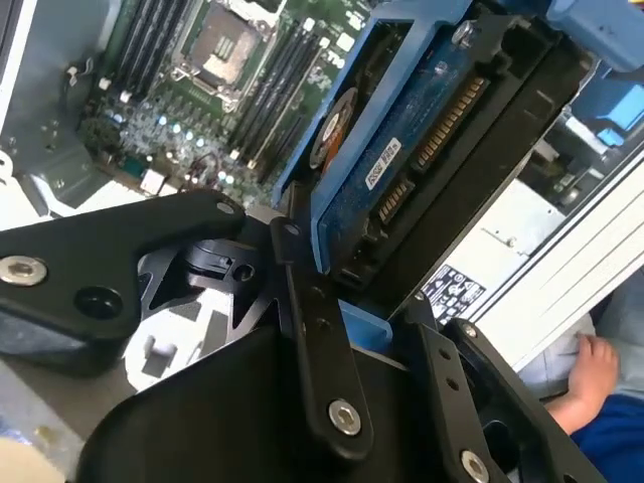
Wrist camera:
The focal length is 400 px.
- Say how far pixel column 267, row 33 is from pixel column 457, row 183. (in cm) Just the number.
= 34.4
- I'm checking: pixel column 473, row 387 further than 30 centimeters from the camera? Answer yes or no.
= no
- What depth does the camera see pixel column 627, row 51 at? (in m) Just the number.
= 0.084
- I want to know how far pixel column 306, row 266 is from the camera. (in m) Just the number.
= 0.107
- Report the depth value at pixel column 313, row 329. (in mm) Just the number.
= 85
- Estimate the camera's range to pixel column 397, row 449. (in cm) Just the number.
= 7.7
